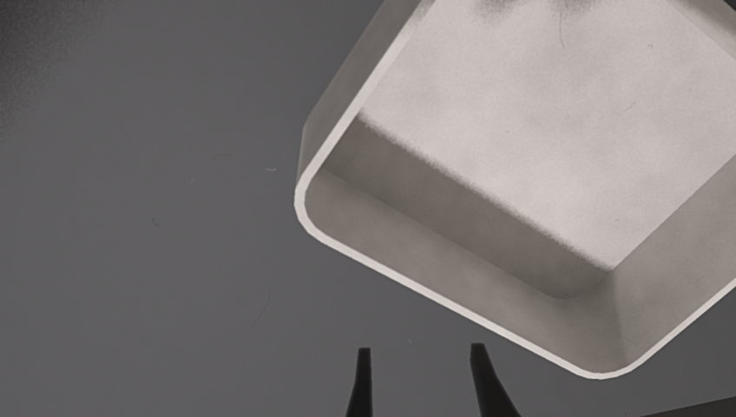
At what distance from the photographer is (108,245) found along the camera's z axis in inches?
10.06

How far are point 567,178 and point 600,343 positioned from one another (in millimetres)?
72

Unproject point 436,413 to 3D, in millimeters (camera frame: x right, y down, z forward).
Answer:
(37, 110, 320)

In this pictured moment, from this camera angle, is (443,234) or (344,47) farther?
(443,234)

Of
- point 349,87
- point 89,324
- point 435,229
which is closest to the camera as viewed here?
point 349,87

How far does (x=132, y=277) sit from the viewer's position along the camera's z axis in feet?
0.87

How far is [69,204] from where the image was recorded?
0.24 m

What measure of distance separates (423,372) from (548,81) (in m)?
0.16

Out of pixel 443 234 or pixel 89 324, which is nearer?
pixel 443 234

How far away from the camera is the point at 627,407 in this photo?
324 mm

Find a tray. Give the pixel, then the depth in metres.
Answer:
(537, 167), 0.241 metres

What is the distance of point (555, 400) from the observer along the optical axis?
1.046ft

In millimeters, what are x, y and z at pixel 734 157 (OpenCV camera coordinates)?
(150, -21, 242)

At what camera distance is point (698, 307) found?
0.732 ft

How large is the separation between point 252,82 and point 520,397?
21.6 centimetres

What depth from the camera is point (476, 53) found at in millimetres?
216

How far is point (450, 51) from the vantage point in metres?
0.21

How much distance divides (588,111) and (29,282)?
9.81 inches
